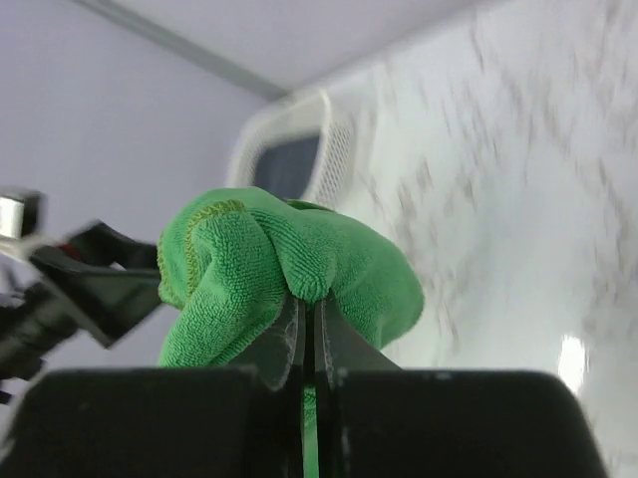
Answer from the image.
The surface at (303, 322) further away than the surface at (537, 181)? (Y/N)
N
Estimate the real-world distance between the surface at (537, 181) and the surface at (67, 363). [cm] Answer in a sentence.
The surface at (537, 181) and the surface at (67, 363) sit about 84 centimeters from each other.
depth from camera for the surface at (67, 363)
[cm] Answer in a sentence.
The camera sees the surface at (67, 363) at a depth of 74 centimeters.
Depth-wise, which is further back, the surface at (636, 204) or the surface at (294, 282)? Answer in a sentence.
Between the surface at (636, 204) and the surface at (294, 282), the object deeper in the scene is the surface at (636, 204).
